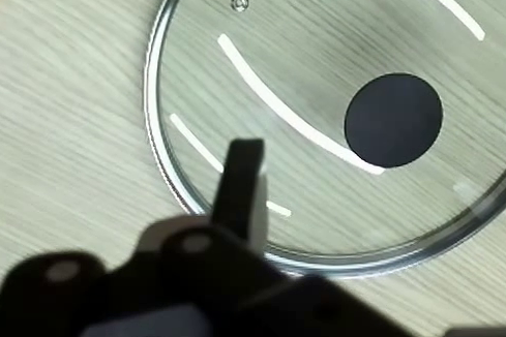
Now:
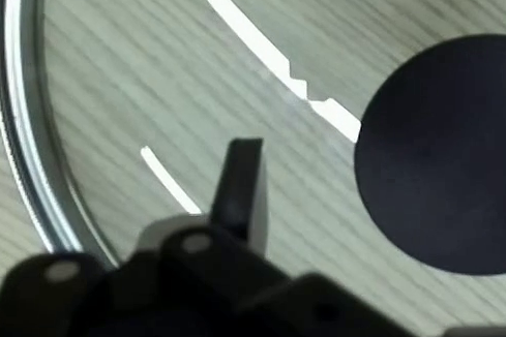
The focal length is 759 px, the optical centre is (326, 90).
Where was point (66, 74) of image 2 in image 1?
[169, 90]
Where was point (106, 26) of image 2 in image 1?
[193, 65]
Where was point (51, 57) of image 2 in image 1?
[162, 82]
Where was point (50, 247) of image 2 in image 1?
[156, 182]
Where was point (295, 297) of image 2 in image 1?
on the gripper
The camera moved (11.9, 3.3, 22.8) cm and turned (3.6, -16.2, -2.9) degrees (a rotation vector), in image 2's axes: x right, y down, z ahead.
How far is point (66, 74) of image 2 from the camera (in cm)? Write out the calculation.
Match in image 1: (169, 90)
Lens distortion: small
Corrected for the turn = (169, 90) rotated by (-3.6, 16.2, 2.9) degrees = (385, 135)
Parallax in x = 385 − 66 = 319 px
Pixels from centre = 385 − 326 = 59 px
Depth = (focal length × move right − pixels from centre × move ahead) / parallax = (759 × 11.9 − 59 × 22.8) / 319 = (9032.1 − 1345.2) / 319 = 7686.9 / 319 = 24.1 cm
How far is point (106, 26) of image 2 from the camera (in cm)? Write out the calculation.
Match in image 1: (193, 65)
Lens distortion: small
Corrected for the turn = (193, 65) rotated by (-3.6, 16.2, 2.9) degrees = (409, 112)
Parallax in x = 409 − 106 = 303 px
Pixels from centre = 409 − 326 = 83 px
Depth = (focal length × move right − pixels from centre × move ahead) / parallax = (759 × 11.9 − 83 × 22.8) / 303 = (9032.1 − 1892.4) / 303 = 7139.7 / 303 = 23.6 cm
